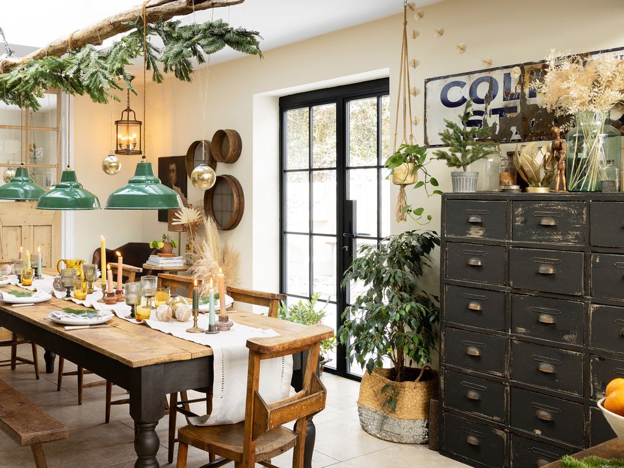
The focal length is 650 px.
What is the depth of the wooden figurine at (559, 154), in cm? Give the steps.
Endpoints: (558, 127), (558, 191)
True span ≈ 32.0 cm
Apparent span = 191 - 127 = 64 px
Depth = focal length × true span / apparent span = 650 × 32.0 / 64 = 325.0 cm
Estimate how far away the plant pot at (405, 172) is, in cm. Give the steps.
Endpoints: (390, 174), (417, 174)
True span ≈ 15.7 cm
Apparent span = 417 - 390 = 27 px
Depth = focal length × true span / apparent span = 650 × 15.7 / 27 = 378.0 cm
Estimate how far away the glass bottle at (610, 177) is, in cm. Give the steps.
Endpoints: (610, 159), (611, 192)
True span ≈ 15.2 cm
Apparent span = √((611 - 610)² + (192 - 159)²) = 33 px
Depth = focal length × true span / apparent span = 650 × 15.2 / 33 = 299.4 cm
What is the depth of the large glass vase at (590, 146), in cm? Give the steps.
Endpoints: (593, 111), (593, 192)
True span ≈ 37.7 cm
Apparent span = 192 - 111 = 81 px
Depth = focal length × true span / apparent span = 650 × 37.7 / 81 = 302.5 cm
